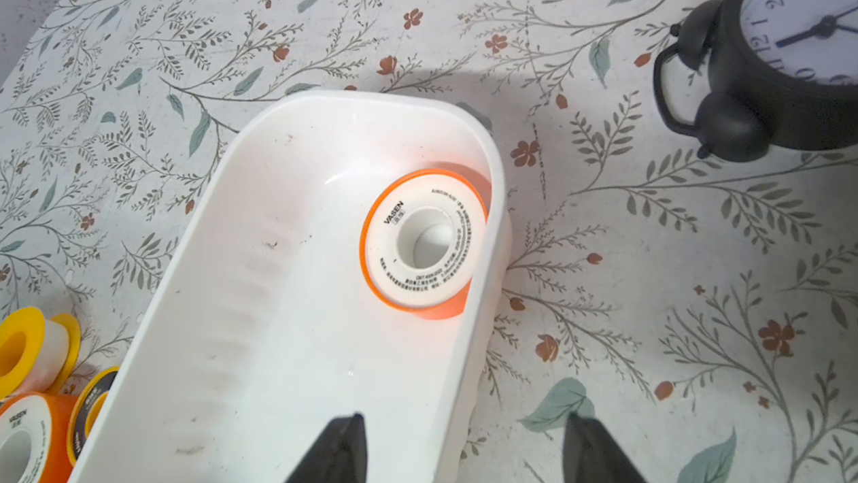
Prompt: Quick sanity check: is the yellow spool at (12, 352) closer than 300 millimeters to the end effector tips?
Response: no

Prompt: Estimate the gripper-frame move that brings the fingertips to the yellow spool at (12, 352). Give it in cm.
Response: left: 31.5 centimeters, down: 15.1 centimeters, forward: 17.1 centimeters

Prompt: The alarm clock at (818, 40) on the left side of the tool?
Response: no

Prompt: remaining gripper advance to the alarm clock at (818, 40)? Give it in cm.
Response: about 15.2 centimeters

